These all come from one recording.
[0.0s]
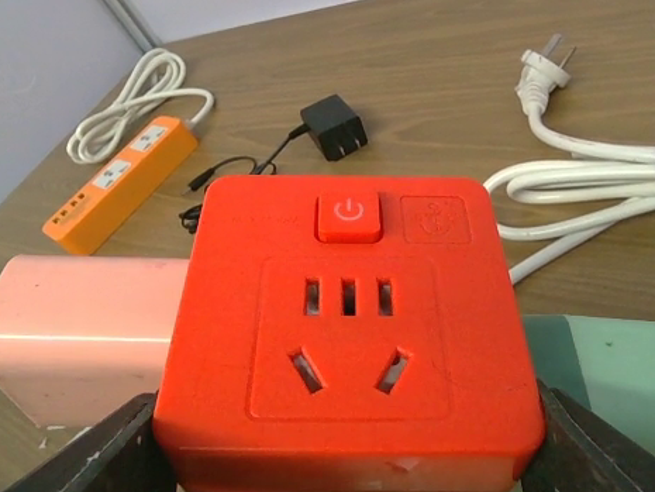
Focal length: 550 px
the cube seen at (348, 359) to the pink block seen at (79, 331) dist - 5.6 cm
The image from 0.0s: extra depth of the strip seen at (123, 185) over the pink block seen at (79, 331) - 39.7 cm
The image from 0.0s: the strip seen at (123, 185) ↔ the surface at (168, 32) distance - 44.0 cm
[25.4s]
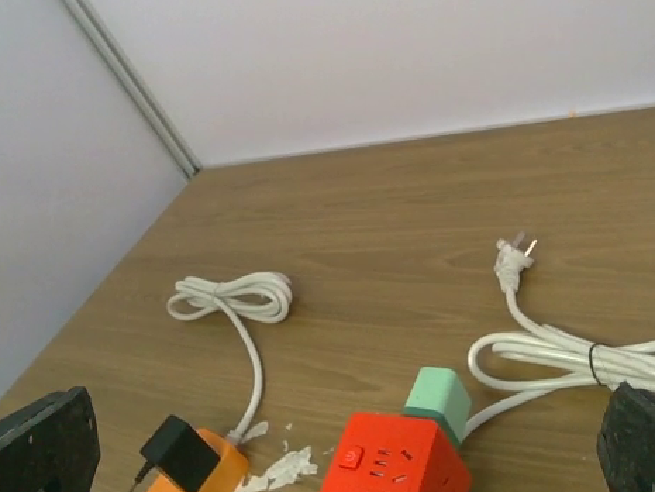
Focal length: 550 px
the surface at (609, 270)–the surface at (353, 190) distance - 34.2 cm
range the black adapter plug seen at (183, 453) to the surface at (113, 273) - 47.8 cm
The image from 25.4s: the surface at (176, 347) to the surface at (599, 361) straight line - 44.1 cm
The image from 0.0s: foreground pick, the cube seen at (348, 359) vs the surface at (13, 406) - the cube seen at (348, 359)
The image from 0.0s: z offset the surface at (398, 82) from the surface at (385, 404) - 37.5 cm
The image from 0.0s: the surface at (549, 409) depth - 8.2 cm
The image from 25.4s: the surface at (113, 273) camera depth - 82.5 cm
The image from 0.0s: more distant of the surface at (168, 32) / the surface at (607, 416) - the surface at (168, 32)
